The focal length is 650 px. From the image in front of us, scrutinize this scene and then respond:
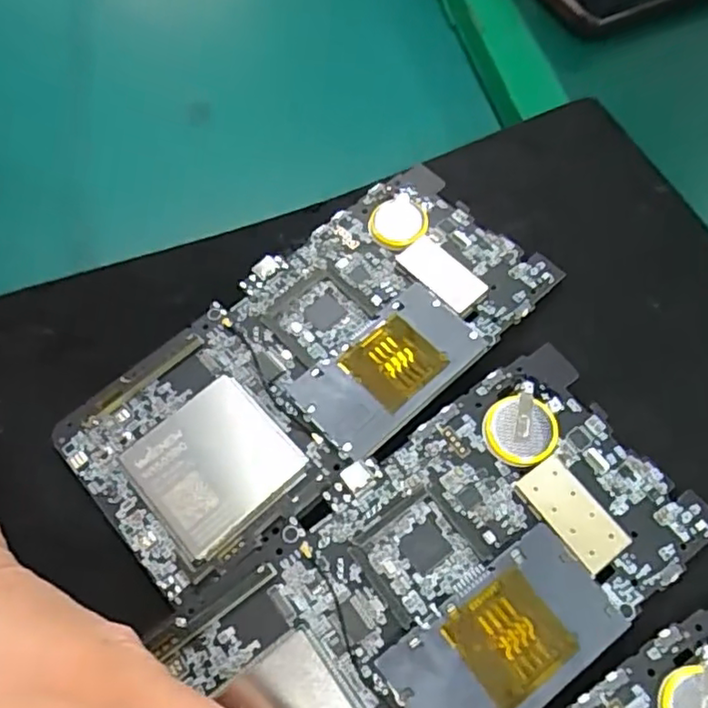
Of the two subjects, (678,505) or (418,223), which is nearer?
(678,505)

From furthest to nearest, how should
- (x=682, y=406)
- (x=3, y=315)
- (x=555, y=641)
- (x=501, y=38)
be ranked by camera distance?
1. (x=501, y=38)
2. (x=3, y=315)
3. (x=682, y=406)
4. (x=555, y=641)

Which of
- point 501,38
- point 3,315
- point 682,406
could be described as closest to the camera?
point 682,406

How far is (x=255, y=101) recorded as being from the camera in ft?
2.118

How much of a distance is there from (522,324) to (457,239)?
0.122 feet

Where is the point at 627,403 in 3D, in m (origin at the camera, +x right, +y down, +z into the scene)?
(0.085, 0.015, 0.202)

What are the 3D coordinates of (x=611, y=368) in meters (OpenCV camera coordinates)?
(0.082, 0.005, 0.208)

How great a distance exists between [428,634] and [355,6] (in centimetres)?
36.5

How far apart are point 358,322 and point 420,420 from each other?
4.1cm

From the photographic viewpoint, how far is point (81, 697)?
117mm

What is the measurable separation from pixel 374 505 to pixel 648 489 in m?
0.075

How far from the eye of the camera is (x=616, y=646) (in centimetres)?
16.2

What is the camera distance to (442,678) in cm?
15.9

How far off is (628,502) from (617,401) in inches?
1.46

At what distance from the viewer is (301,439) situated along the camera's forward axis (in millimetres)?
195

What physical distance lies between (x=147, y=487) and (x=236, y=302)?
6.6 centimetres

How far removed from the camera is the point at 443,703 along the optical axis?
157 millimetres

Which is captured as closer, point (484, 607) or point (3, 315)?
point (484, 607)

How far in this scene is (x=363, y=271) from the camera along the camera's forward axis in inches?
8.59

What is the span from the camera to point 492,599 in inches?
6.54

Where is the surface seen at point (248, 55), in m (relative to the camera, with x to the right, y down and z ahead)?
(-0.092, -0.259, 0.564)

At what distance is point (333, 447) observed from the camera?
19.1 cm

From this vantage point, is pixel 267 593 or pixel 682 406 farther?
pixel 682 406
